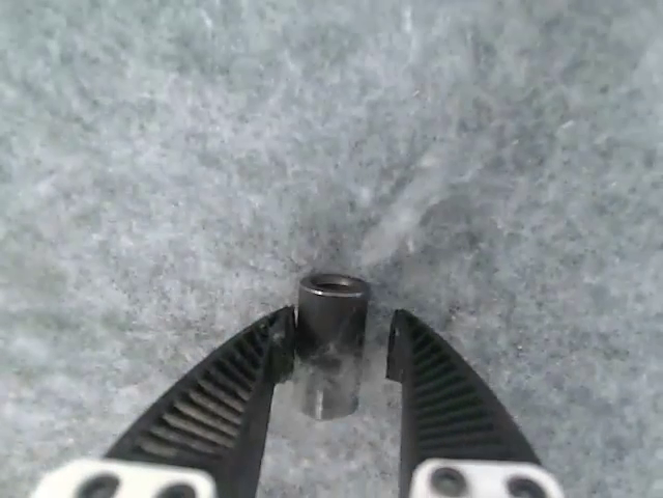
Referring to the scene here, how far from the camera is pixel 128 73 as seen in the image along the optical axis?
0.116 meters

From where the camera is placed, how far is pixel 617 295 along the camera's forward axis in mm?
132

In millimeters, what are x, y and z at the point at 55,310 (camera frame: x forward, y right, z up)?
(127, -78, -17)

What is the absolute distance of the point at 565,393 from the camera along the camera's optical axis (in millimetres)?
138

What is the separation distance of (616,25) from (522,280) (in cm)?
6.9

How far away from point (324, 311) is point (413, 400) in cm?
2.9

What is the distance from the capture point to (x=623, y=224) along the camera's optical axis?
0.128 meters

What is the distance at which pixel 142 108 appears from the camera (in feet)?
0.387

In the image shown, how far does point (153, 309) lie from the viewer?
0.422 ft

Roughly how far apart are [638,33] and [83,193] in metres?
0.147

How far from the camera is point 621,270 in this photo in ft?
0.429

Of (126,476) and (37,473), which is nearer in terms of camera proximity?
(126,476)

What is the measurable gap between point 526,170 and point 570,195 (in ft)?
0.046

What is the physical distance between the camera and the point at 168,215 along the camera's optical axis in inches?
4.87

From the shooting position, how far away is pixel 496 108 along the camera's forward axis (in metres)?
0.120

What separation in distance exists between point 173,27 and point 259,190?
4.4 centimetres

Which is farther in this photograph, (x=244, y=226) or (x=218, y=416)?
(x=244, y=226)

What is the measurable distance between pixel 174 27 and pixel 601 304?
0.135m

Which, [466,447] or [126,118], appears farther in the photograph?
[126,118]

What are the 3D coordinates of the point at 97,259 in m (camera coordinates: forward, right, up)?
(0.125, -0.065, -0.003)

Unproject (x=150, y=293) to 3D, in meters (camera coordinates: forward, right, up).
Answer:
(0.128, -0.052, -0.012)
